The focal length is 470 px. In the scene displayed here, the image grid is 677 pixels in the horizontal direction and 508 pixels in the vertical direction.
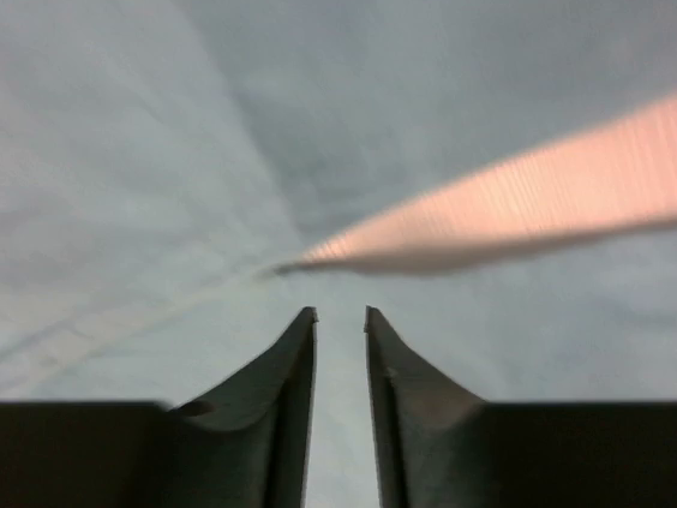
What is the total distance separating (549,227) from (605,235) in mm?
28

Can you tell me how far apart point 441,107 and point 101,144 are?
18.9 centimetres

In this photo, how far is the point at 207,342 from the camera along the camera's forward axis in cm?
30.5

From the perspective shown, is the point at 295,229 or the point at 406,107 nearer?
the point at 406,107

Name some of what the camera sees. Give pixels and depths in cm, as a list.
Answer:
- cloth (142, 145): 26.2 cm

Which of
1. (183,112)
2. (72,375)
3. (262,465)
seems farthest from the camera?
(72,375)

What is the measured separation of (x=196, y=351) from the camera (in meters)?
0.309

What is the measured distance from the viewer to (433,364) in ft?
0.902

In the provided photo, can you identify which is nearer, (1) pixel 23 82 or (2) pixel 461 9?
(2) pixel 461 9

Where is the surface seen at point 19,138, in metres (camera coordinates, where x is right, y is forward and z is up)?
(-0.187, 0.274, 0.068)

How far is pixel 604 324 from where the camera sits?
256 mm

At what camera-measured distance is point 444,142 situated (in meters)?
0.235

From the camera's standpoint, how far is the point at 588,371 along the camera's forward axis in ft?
0.880

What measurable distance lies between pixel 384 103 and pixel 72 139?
17.9 centimetres

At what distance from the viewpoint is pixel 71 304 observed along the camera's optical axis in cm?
30.8

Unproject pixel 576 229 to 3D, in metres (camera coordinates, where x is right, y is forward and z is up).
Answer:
(0.123, 0.240, 0.012)

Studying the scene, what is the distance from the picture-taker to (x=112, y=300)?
302 mm

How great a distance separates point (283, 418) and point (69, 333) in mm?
283
